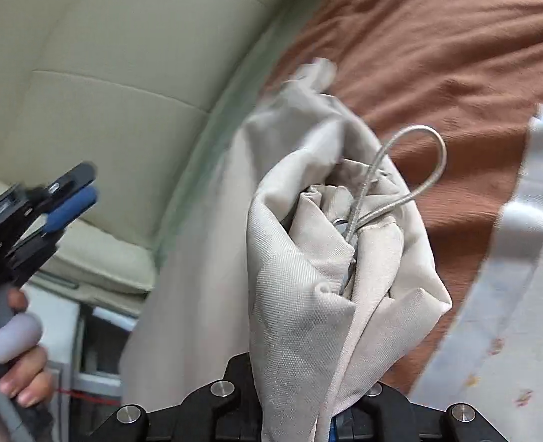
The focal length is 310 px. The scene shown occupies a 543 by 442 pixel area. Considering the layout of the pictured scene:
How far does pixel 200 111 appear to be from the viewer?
494mm

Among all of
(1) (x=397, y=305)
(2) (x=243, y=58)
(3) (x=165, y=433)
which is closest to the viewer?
(3) (x=165, y=433)

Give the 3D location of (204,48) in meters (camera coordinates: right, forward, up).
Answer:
(-0.116, 0.456, 0.291)

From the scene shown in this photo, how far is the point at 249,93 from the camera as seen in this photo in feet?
1.62

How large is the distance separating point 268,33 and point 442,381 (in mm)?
586

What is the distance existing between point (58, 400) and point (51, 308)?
16.1 cm

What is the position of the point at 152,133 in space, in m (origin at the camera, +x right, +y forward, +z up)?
(-0.196, 0.472, 0.147)

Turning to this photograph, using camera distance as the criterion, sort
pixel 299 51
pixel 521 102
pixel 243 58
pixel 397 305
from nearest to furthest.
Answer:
pixel 397 305, pixel 521 102, pixel 299 51, pixel 243 58

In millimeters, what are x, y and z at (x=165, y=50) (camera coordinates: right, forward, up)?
(-178, 436, 283)

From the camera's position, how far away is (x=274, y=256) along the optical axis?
79 mm

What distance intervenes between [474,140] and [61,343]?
20.40 inches

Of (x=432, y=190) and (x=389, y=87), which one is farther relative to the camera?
(x=389, y=87)

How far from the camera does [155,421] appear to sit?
7.0cm

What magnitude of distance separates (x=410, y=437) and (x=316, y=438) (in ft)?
0.09

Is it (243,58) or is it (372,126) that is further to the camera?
(243,58)

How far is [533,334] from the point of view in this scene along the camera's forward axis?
0.259ft

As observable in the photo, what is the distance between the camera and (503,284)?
0.321ft

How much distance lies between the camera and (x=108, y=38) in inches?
16.03

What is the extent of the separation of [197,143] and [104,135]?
6.42 inches

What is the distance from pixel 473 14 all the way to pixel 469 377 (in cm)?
24.2

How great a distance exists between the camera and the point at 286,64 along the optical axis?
39.4 cm

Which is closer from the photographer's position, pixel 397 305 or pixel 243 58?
pixel 397 305

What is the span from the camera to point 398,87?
0.647 feet
